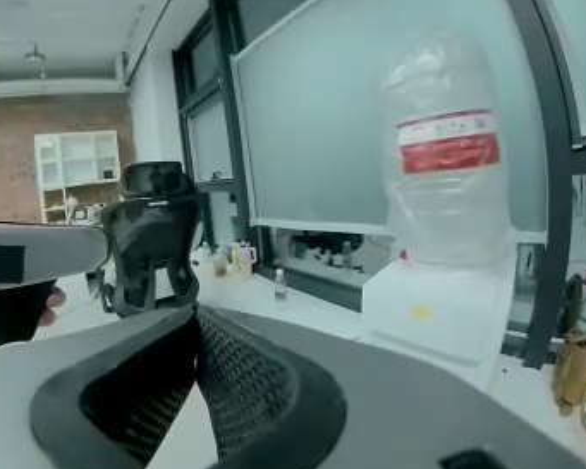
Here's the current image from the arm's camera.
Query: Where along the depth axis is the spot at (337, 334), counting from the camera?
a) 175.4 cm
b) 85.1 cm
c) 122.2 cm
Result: c
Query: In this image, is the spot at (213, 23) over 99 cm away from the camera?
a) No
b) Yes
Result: b
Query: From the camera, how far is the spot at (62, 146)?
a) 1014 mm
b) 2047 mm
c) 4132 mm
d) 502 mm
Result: b
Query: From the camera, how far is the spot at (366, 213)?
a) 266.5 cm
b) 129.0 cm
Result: b
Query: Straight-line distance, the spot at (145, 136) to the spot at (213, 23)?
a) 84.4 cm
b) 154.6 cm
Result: b
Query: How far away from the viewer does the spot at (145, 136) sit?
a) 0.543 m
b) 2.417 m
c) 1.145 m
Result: b
